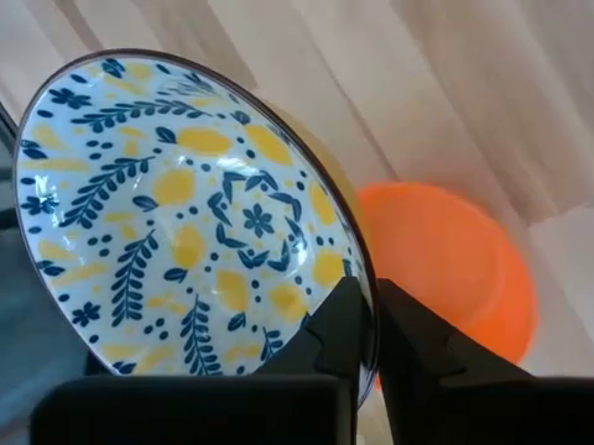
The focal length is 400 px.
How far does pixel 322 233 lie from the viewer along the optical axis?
139 mm

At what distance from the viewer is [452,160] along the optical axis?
0.665 feet

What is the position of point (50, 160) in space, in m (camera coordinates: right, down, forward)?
(-0.079, -0.020, 0.135)

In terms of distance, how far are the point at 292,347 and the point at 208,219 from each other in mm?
97

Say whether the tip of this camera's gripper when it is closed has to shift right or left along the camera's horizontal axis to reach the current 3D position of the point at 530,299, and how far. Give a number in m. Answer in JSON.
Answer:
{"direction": "right", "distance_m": 0.080}

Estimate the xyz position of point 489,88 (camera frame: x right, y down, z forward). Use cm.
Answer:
(9.1, -6.3, 18.3)

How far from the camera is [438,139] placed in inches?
7.98

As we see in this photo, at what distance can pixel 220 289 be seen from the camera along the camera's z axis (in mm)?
162

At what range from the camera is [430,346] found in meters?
0.066

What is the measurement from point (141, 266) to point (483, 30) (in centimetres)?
18.0

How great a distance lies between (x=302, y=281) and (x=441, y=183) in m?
0.105

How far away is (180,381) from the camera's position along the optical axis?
0.036 meters

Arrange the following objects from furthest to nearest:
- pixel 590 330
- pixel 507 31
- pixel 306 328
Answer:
pixel 590 330 > pixel 507 31 > pixel 306 328

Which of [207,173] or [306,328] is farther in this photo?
[207,173]

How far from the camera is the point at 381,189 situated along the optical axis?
0.606 feet

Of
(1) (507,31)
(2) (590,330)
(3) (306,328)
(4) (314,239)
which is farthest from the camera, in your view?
(2) (590,330)

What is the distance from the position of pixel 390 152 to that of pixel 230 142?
0.110 m

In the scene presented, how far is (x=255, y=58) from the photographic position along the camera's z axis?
241mm

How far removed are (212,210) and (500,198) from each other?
0.142 m

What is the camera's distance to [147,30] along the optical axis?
0.274 m

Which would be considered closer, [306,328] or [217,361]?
[306,328]

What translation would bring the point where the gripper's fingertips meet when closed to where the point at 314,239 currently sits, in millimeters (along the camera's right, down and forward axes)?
(-13, -14, 34)

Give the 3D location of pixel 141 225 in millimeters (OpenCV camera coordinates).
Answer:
(-59, 1, 157)

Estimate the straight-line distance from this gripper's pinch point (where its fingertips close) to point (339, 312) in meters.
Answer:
0.028

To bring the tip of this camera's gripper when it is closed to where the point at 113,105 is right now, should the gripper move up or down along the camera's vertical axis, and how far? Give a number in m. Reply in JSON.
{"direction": "up", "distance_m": 0.055}

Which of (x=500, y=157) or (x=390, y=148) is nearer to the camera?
(x=500, y=157)

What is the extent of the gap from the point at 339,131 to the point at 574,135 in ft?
0.384
